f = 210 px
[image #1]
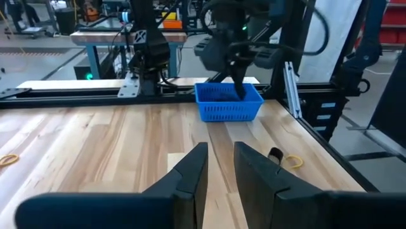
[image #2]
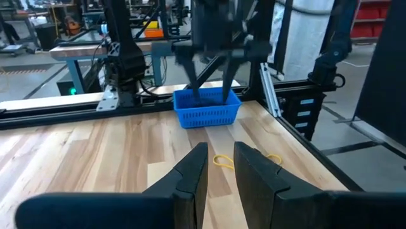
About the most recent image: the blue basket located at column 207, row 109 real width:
15 cm
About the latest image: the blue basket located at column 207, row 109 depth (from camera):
46 cm
